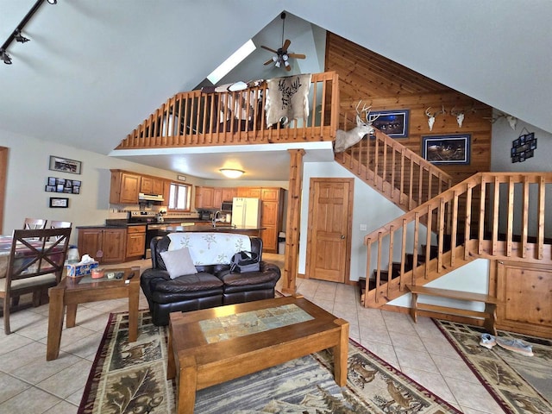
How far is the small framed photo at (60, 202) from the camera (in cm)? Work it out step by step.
Edge pixels: (49, 202), (68, 203)
Physical size ~ 37.5 cm
Size in pixels = sqrt((68 - 49)**2 + (203 - 202)**2) = 19 px
Focal length ~ 230 px
Distance = focal length * physical size / size in pixels = 230 * 37.5 / 19 = 453.9 cm
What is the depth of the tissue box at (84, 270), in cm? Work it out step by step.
Edge pixels: (66, 269), (98, 266)
Physical size ~ 31.2 cm
Size in pixels = sqrt((98 - 66)**2 + (269 - 266)**2) = 32 px
Distance = focal length * physical size / size in pixels = 230 * 31.2 / 32 = 224.2 cm
